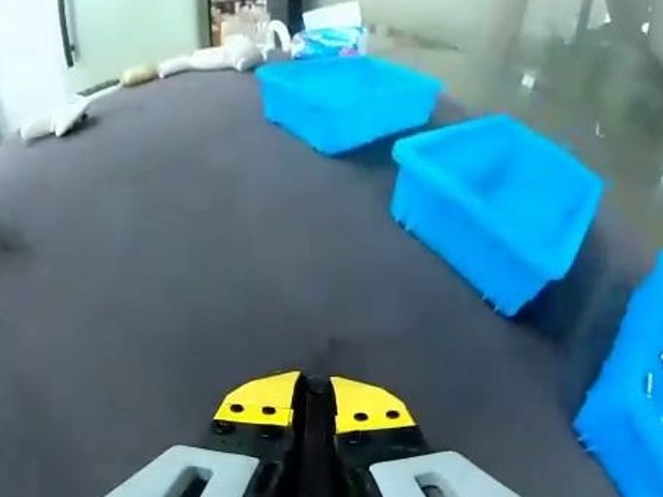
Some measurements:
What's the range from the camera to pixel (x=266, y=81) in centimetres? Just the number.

26.4

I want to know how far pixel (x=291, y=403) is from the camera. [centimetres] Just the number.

8.5

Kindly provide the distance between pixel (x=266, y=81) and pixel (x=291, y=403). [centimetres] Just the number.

27.9

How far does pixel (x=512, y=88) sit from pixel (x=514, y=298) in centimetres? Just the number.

34.0

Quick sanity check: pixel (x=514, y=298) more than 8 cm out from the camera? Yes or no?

Yes.

